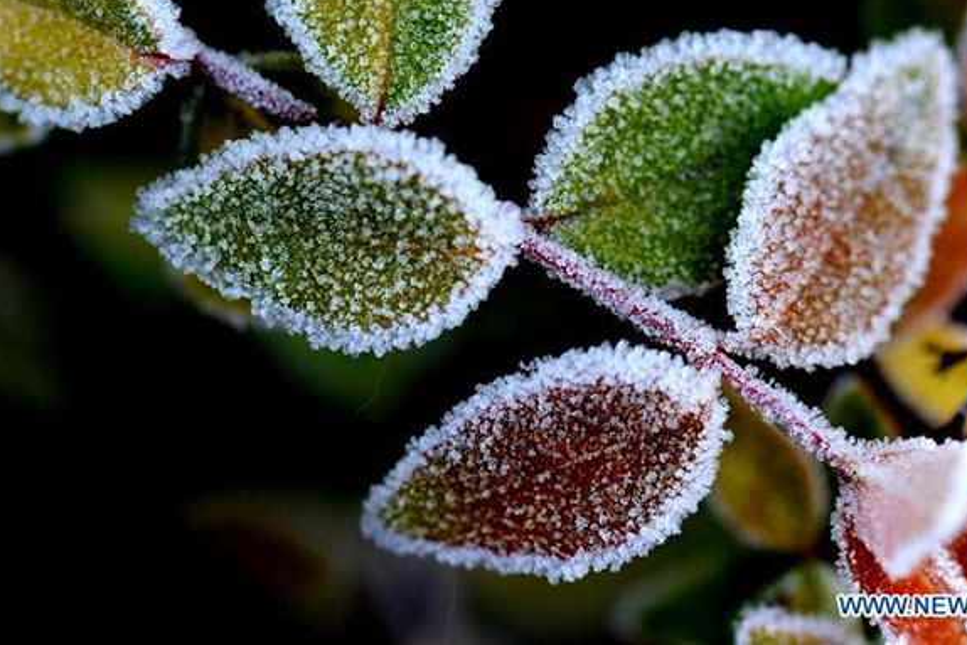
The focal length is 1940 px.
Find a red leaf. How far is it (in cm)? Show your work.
Pixel: (558, 465)
Edges: (363, 529), (723, 411)
Apparent span = sqrt((723 - 363)**2 + (529 - 411)**2) = 379 px
True span ~ 2.5 cm
Depth = focal length * true span / apparent span = 1940 * 2.5 / 379 = 12.8 cm
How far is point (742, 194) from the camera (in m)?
0.13
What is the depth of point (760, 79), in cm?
13.3
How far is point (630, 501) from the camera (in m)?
0.13
